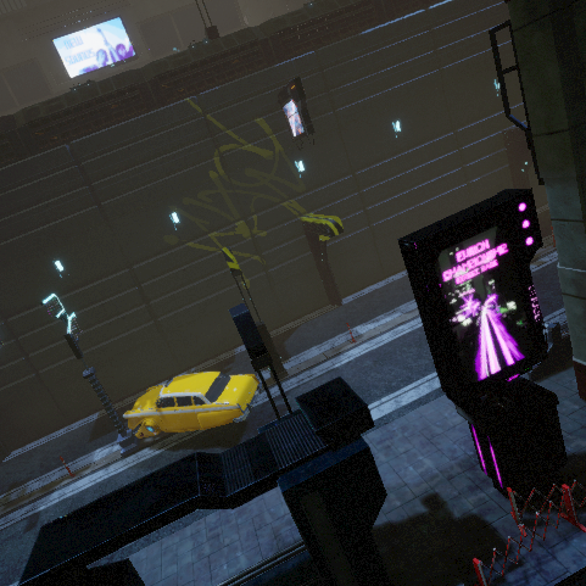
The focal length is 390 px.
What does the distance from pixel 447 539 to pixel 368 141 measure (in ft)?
55.9

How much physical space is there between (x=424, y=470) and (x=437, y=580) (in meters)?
2.50

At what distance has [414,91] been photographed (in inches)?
779

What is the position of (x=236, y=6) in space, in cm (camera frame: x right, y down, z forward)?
(-453, -2274, 2955)

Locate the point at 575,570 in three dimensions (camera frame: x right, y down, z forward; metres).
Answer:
(4.71, 4.66, 7.34)

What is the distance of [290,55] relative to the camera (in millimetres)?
18121

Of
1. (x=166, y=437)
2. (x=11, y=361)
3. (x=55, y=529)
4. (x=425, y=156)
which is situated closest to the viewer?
(x=55, y=529)

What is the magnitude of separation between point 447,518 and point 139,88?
1877cm

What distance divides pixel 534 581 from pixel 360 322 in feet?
37.6

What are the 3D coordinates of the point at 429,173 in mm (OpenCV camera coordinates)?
(7050, -6346, 21076)

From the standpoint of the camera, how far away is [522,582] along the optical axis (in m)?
7.39

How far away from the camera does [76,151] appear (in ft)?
51.7

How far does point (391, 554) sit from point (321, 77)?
18.4m

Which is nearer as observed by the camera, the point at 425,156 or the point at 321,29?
the point at 321,29

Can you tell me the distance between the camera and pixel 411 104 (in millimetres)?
20106

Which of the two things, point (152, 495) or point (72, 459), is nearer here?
point (152, 495)

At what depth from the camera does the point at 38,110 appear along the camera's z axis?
15.7 m

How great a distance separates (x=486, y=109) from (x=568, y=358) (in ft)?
50.2

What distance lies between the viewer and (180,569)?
9.53 metres

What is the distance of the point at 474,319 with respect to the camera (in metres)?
7.33

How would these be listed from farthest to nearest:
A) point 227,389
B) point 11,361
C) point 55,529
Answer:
point 11,361, point 227,389, point 55,529

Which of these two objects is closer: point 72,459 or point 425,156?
point 72,459

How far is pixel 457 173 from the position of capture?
849 inches
